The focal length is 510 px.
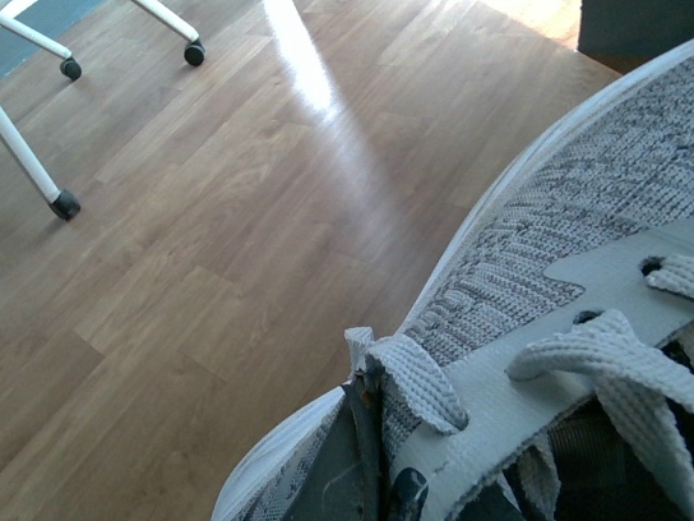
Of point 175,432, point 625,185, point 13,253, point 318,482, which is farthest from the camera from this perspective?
point 13,253

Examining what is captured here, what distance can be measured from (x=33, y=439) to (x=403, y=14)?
3.438ft

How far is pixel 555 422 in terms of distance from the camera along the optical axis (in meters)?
0.066

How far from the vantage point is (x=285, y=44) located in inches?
46.71

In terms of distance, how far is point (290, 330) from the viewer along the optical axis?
65.7 cm

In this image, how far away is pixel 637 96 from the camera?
0.403 ft

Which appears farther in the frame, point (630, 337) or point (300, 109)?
point (300, 109)

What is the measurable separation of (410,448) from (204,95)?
1188 mm

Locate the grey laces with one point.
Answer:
(637, 374)

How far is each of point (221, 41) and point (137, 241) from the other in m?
0.675

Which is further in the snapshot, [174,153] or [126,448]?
[174,153]

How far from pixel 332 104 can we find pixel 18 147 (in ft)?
1.820

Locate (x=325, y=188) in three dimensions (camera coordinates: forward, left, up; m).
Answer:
(0.812, 0.034, 0.114)

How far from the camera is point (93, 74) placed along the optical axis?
1.403 metres

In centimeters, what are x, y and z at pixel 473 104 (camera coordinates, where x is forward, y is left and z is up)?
(84.1, -20.6, 25.3)

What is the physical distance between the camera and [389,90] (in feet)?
3.080

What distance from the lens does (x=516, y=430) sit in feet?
0.215

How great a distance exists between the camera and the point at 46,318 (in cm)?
81.4
